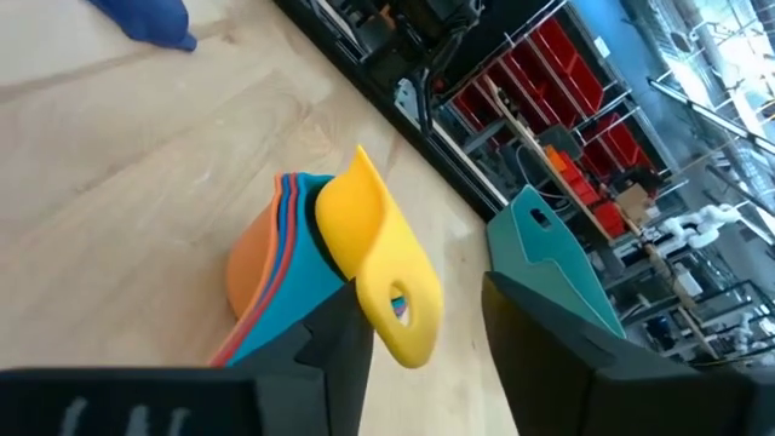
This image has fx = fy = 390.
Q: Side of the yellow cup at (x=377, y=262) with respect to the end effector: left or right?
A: Left
